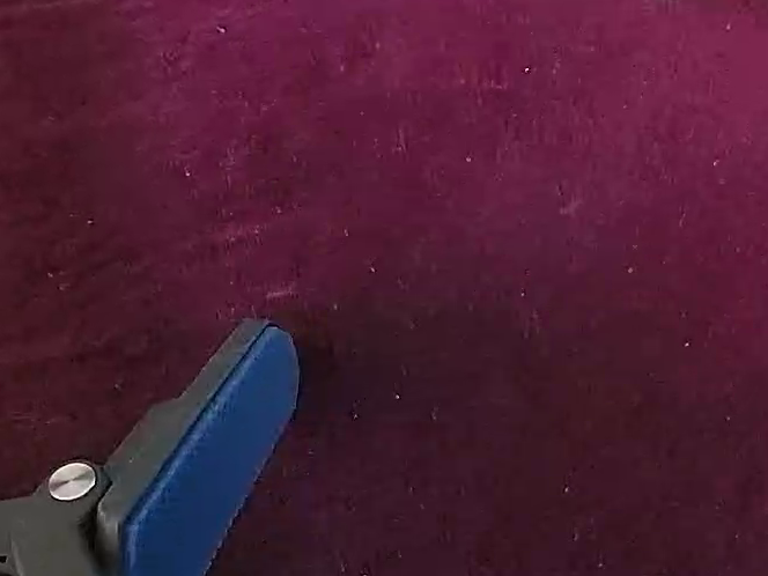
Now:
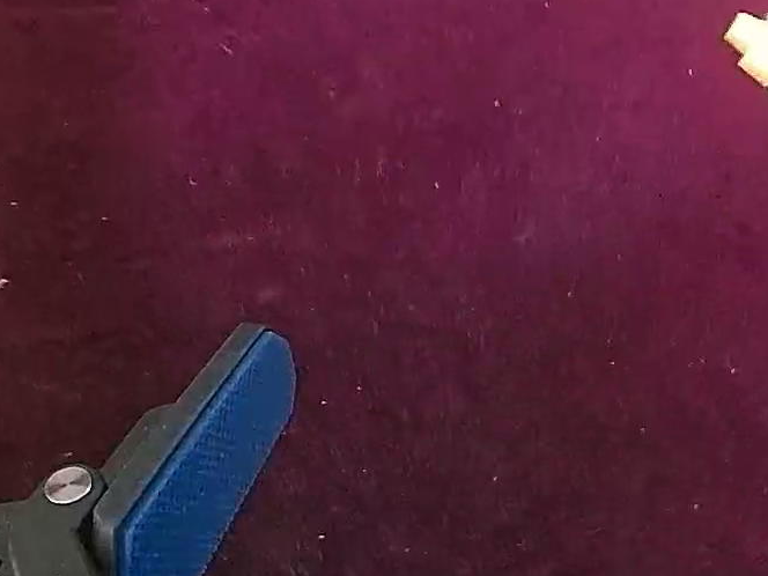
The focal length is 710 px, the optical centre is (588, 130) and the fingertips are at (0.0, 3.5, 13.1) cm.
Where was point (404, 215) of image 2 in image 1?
[432, 192]
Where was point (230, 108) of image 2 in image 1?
[229, 90]
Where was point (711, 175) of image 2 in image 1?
out of view
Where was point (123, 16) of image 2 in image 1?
[108, 5]
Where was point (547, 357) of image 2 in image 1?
[595, 332]
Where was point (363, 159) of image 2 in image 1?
[382, 135]
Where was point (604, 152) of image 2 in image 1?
[651, 112]
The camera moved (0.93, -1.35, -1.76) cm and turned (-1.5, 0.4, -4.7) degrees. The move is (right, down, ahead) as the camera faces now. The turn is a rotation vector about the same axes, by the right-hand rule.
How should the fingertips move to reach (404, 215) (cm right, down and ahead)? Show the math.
Match in image 1: (432, 192)
Lens distortion: small
With the camera's turn undone = (432, 192) rotated by (1.5, -0.4, 4.7) degrees = (423, 160)
Disparity in y = 160 - 215 = -55 px
Pixels from centre = 160 - 130 = 30 px
Depth = (focal length * move down - pixels from centre * move ahead) / disparity = (710 * (-1.35) - 30 * (-1.76)) / (-55) = (-958.5 - (-52.8)) / (-55) = -905.7 / (-55) = 16.5 cm
Right of the camera = (x - centre x) * depth / focal length = (404 - 588) * 16.5 / 710 = -4.3 cm
Down from the camera = (y - centre y) * depth / focal length = (215 - 130) * 16.5 / 710 = 2.0 cm
From the fingertips = (right, down, depth) - fingertips = (-4.3, 2.0, 16.5) - (0.0, 3.5, 13.1) = (-4.3, -1.5, 3.4) cm
Between the fingers? no
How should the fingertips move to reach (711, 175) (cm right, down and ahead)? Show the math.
Match in image 1: out of view, so can't triangulate
Estimated depth ~ 19.6 cm
Right of the camera = (x - centre x) * depth / focal length = (711 - 588) * 19.6 / 710 = 3.4 cm
Down from the camera = (y - centre y) * depth / focal length = (175 - 130) * 19.6 / 710 = 1.2 cm
From the fingertips = (right, down, depth) - fingertips = (3.4, 1.2, 19.6) - (0.0, 3.5, 13.1) = (3.4, -2.3, 6.5) cm
Between the fingers? no
